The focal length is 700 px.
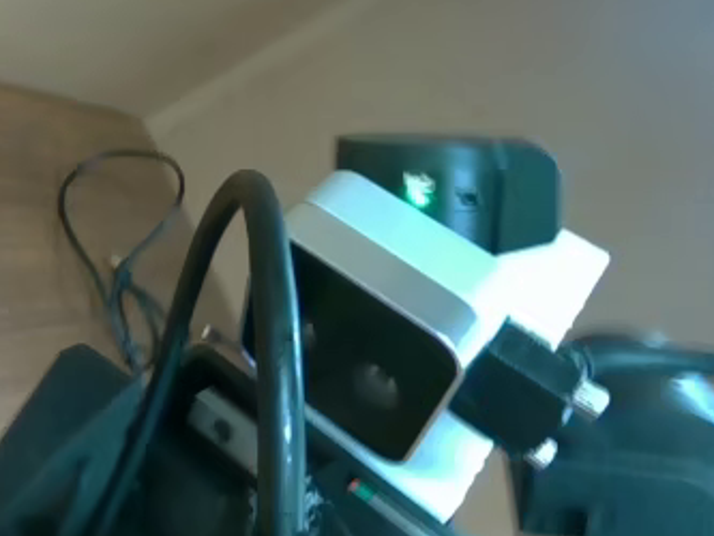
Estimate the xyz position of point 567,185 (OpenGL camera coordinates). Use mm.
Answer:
(237, 94, -825)

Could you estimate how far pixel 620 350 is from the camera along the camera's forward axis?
0.239 m

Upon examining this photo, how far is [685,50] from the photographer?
79.1 centimetres

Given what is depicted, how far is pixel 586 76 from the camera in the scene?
2.678 feet

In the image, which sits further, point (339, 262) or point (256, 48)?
point (256, 48)

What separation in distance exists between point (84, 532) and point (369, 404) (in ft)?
0.267

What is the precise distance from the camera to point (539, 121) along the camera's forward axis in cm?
82.7

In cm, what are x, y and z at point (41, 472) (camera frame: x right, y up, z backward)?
(-6.1, -4.0, -12.9)

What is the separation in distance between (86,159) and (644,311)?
25.44 inches

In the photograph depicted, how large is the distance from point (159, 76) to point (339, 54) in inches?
8.83

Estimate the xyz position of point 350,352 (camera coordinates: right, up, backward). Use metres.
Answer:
(-0.002, -0.016, -0.132)

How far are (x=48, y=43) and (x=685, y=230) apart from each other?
2.277ft

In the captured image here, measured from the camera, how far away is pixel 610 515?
0.208m

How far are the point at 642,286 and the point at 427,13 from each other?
40.3cm

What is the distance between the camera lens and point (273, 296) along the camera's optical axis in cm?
9.0

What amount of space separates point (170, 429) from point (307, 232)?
0.079 m

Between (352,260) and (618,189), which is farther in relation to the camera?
(618,189)

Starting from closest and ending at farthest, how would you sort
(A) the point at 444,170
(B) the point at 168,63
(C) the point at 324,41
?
(A) the point at 444,170
(B) the point at 168,63
(C) the point at 324,41

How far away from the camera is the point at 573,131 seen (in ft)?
2.690

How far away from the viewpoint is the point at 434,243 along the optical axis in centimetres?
12.5

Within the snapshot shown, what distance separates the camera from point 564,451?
20.3 cm

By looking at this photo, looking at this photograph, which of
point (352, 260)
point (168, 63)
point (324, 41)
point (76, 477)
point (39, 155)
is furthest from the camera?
point (324, 41)

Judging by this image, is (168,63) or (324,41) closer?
(168,63)
